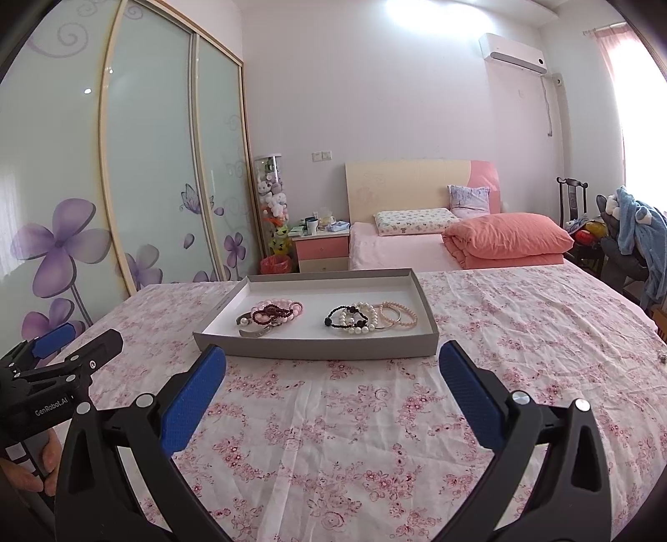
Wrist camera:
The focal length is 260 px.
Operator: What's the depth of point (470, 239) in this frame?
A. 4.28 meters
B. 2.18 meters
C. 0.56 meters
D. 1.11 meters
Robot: D
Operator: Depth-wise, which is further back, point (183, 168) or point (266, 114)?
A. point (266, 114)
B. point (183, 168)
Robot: A
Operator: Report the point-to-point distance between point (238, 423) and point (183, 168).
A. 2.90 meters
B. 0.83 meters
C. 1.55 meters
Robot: C
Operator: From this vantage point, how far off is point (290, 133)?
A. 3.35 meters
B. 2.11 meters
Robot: B
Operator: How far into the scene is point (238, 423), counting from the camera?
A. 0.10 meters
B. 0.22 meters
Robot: B
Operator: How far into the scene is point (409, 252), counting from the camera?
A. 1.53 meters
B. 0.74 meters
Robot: A
